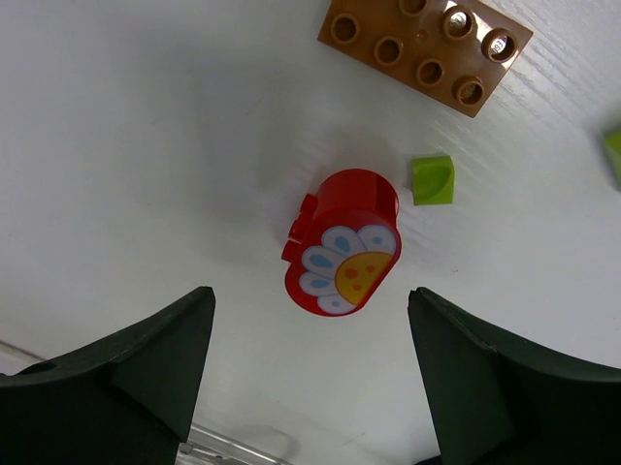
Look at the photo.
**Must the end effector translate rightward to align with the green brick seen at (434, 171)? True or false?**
True

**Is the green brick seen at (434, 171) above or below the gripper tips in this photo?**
Above

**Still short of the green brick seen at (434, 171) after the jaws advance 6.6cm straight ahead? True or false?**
False

